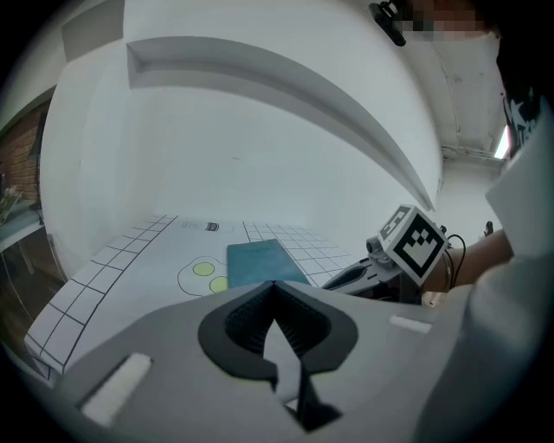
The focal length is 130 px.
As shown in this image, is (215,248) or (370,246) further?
(215,248)

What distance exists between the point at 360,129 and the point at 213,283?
111.1cm

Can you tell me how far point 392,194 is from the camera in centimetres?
106.7

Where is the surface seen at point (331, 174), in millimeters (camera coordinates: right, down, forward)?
(329, -272, 715)

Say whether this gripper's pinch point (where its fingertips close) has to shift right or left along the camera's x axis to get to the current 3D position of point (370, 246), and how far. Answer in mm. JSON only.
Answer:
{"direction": "right", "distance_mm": 133}

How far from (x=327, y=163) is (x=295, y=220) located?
1.233 ft

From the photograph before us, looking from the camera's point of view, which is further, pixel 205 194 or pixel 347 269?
pixel 205 194

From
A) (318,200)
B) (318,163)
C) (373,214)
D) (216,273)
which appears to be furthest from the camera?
(373,214)

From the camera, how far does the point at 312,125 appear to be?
57.6 cm

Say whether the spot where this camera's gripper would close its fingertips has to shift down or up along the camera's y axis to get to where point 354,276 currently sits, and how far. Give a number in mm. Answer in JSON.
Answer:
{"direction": "down", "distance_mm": 40}

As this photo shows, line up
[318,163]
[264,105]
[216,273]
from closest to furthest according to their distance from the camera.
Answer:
[216,273] → [264,105] → [318,163]

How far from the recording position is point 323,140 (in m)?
0.626

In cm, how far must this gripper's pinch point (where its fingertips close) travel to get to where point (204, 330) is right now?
7.9

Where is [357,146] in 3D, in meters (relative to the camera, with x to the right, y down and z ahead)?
(0.535, -0.489, 0.720)

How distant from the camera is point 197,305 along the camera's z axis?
0.061 meters

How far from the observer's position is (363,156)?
30.19 inches

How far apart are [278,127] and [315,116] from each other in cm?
23.2

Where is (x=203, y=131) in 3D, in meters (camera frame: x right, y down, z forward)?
(-0.294, -0.360, 0.432)

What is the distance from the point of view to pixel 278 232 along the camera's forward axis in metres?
0.577

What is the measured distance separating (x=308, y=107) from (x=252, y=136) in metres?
0.345

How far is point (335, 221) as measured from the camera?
2.780ft

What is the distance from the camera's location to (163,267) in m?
0.214

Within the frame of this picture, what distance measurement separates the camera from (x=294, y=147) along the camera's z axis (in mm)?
588

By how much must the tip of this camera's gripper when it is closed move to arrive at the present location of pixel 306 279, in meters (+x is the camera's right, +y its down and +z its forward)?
(0.067, 0.091, 0.189)

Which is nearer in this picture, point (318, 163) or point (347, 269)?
point (347, 269)

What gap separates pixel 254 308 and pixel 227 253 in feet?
0.937

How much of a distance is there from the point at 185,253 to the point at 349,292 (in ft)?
1.156
